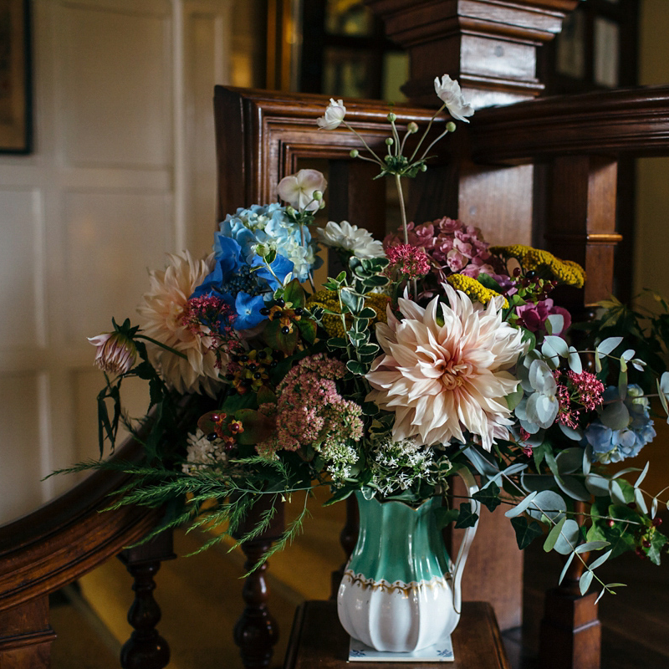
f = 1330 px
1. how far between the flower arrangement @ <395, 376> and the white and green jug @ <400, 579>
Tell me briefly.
Straight line: 0.30 metres.
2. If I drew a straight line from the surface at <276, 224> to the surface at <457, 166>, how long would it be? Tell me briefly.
Around 0.40 metres, point to point.
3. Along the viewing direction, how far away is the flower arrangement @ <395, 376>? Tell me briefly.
Looks like 1.43 metres.
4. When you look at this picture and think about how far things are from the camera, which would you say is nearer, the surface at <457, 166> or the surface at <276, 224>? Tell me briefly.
The surface at <276, 224>.
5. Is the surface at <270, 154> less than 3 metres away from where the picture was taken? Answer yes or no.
yes
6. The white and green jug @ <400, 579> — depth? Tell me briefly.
That's 1.59 metres.
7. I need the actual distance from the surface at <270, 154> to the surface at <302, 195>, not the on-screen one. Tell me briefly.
They're about 0.16 metres apart.
